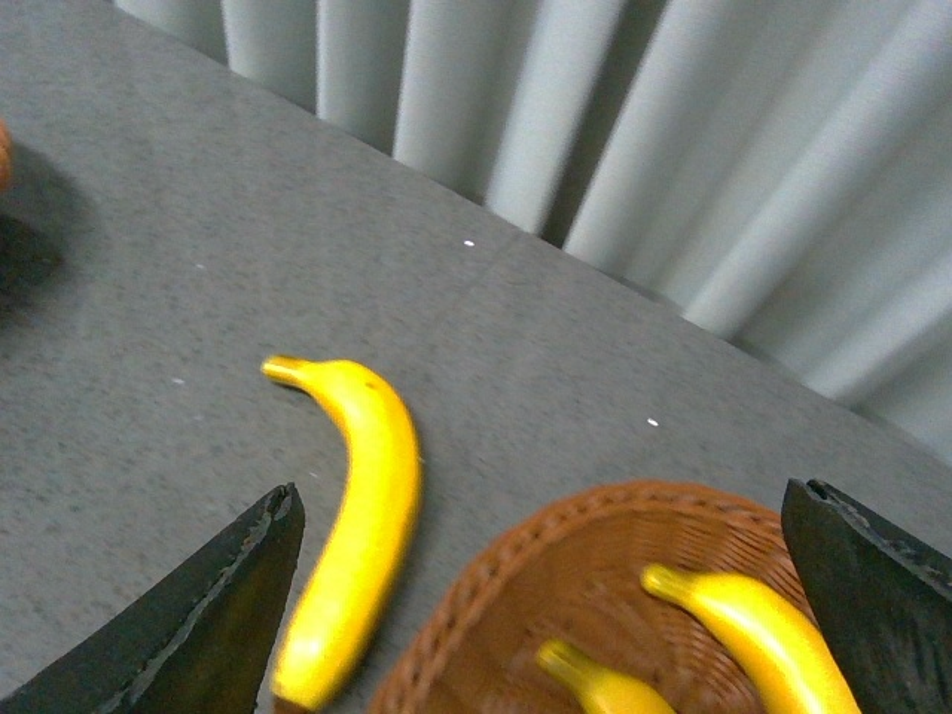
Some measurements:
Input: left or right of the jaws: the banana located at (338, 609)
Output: Left.
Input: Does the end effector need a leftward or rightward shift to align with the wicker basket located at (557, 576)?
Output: Right.
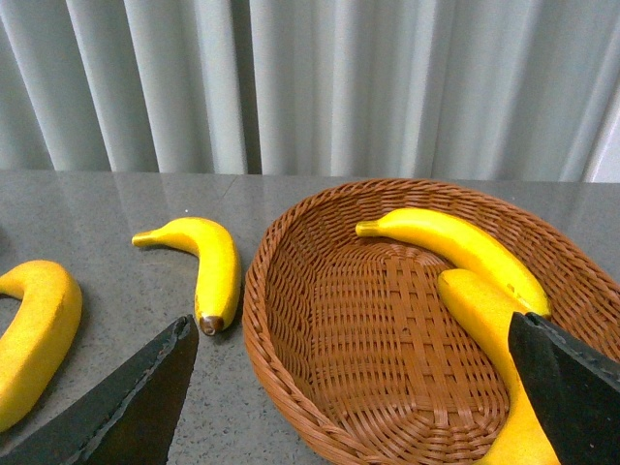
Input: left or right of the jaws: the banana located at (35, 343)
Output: Left.
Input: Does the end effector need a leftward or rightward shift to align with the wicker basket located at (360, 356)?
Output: Right.
